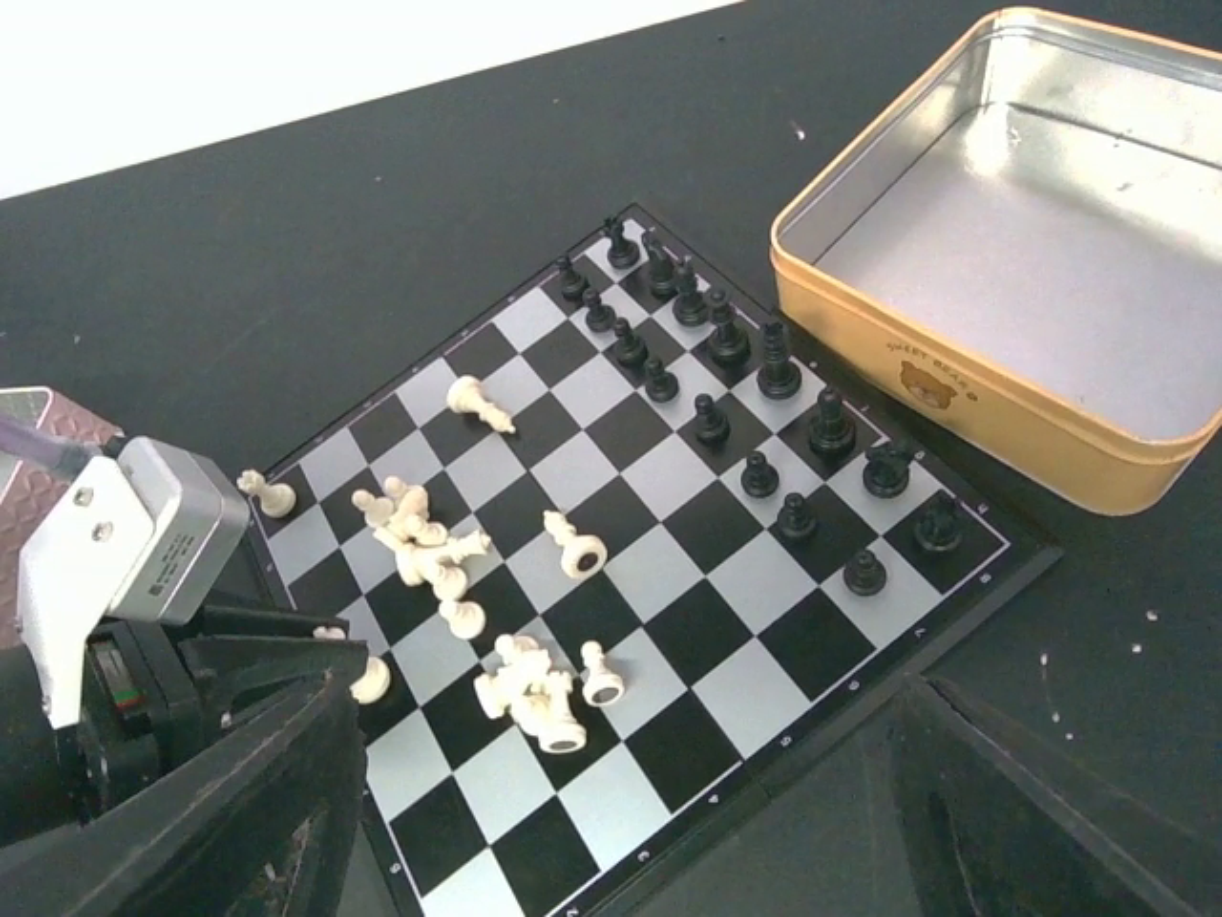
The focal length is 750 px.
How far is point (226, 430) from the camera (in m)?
0.444
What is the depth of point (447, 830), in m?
0.284
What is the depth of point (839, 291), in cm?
30.6
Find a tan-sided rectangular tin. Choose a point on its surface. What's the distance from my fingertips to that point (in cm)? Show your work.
Where the fingertips would meet: pixel (624, 720), depth ≈ 9.6 cm
Tan-sided rectangular tin: pixel (1003, 253), depth ≈ 35.0 cm
Ahead = object depth − fingertip depth = 35.0 − 9.6 = 25.4 cm
Right of the fingertips ≈ 18.6 cm
Down from the fingertips ≈ -13.1 cm
Distance = √(ahead² + right² + down²) = √(25.4² + 18.6² + (-13.1)²) = 34.1 cm
